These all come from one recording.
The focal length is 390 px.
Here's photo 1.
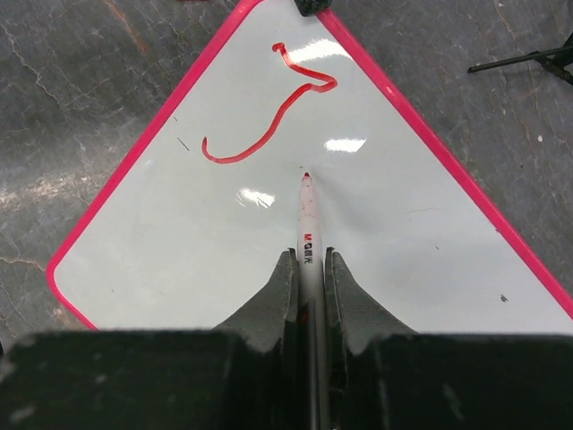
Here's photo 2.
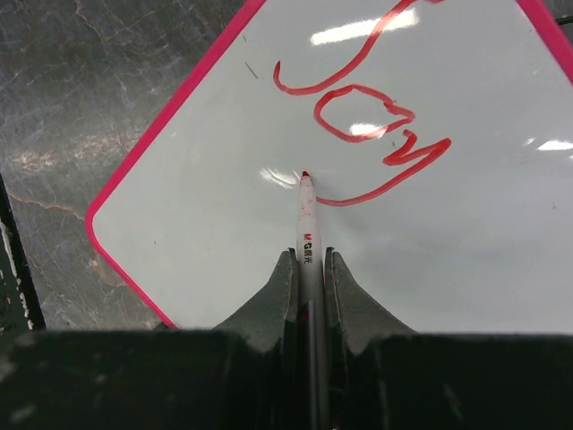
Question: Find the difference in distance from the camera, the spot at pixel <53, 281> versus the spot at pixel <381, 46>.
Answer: roughly 0.149 m

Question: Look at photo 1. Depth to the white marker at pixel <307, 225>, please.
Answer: roughly 0.155 m

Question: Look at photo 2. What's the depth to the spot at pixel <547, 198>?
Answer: roughly 0.147 m

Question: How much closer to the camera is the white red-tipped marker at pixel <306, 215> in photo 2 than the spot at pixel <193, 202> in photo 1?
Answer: 0.068 m

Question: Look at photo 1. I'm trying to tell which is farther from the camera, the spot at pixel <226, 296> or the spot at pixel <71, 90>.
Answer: the spot at pixel <71, 90>

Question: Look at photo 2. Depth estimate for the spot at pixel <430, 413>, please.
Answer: roughly 0.030 m

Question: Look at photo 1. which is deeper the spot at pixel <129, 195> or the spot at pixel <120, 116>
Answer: the spot at pixel <120, 116>

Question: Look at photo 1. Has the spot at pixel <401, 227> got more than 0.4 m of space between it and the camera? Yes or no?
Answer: no

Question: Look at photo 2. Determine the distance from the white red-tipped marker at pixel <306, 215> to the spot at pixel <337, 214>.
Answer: roughly 0.034 m

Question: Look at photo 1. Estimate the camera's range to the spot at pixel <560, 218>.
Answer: roughly 0.414 m

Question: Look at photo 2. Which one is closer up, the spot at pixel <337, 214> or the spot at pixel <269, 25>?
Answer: the spot at pixel <269, 25>

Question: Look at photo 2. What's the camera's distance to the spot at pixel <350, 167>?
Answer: roughly 0.177 m

